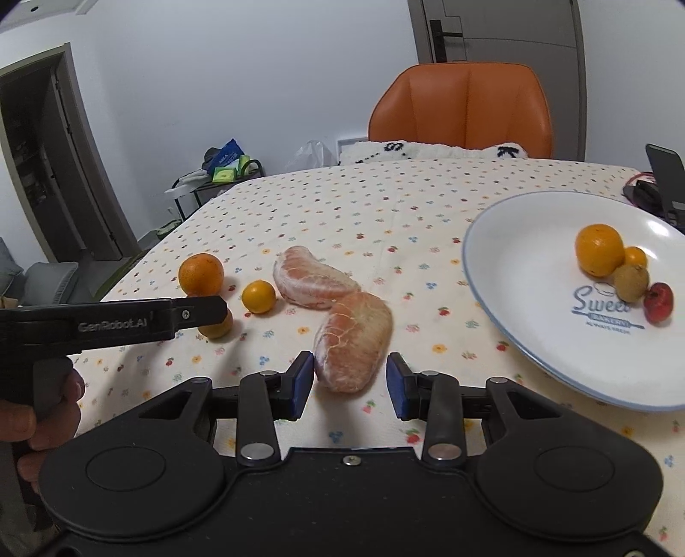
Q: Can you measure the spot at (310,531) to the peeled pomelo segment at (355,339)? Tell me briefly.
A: About 117 mm, straight-line.
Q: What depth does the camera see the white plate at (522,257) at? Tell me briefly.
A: Around 206 mm.
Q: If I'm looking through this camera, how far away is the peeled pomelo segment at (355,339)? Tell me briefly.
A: Around 154 mm.
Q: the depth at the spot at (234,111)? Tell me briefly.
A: 1624 mm or so.
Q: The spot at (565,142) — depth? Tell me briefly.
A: Roughly 1294 mm.
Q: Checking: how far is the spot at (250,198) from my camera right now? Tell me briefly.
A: Looks like 454 mm.
